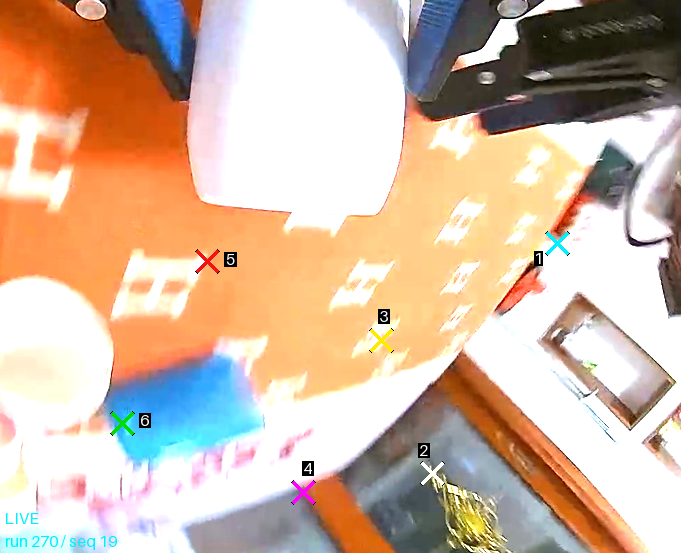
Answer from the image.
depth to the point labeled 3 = 49.4 cm
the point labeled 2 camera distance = 117.6 cm
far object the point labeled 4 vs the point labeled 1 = the point labeled 1
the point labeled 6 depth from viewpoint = 25.8 cm
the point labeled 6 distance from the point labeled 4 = 76.5 cm
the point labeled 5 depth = 25.0 cm
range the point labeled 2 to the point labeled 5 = 117.3 cm
